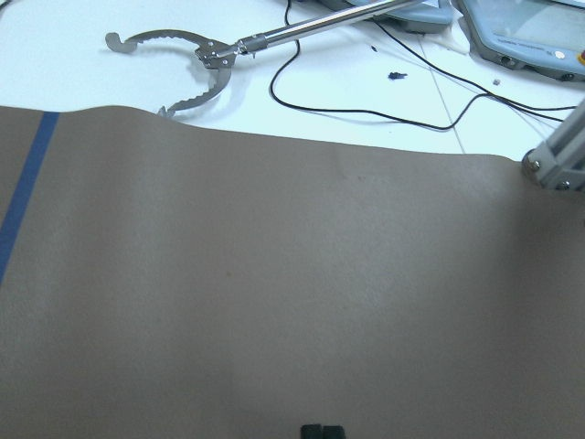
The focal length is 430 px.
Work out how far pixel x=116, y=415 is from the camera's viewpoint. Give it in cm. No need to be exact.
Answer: 20 centimeters.
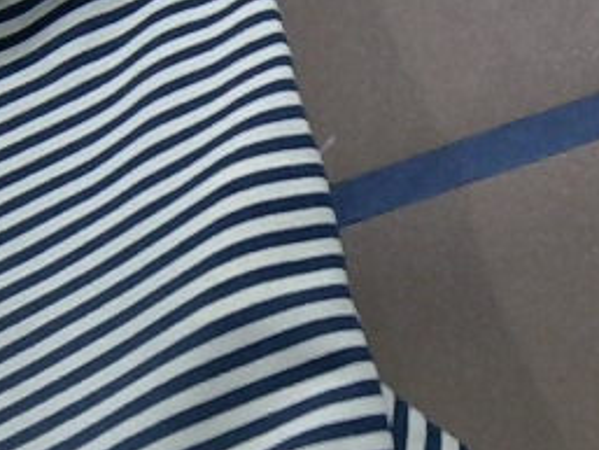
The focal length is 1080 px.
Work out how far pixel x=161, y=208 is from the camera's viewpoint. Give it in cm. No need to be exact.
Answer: 22 centimeters.
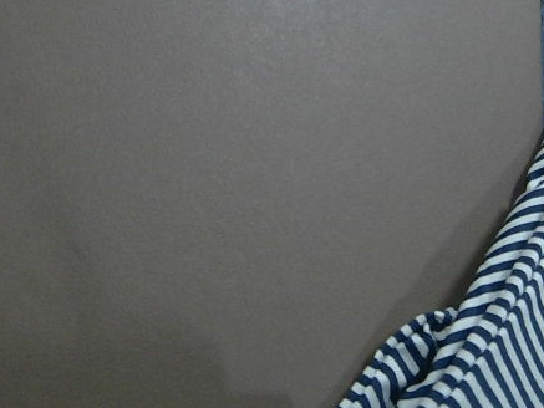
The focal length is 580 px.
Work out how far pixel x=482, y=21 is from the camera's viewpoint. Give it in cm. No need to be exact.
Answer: 23 centimeters.
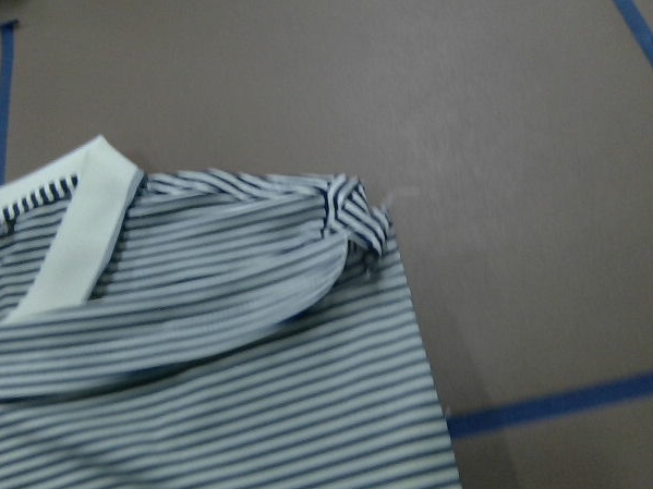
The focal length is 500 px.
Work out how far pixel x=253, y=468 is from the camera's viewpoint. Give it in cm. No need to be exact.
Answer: 23 centimeters.
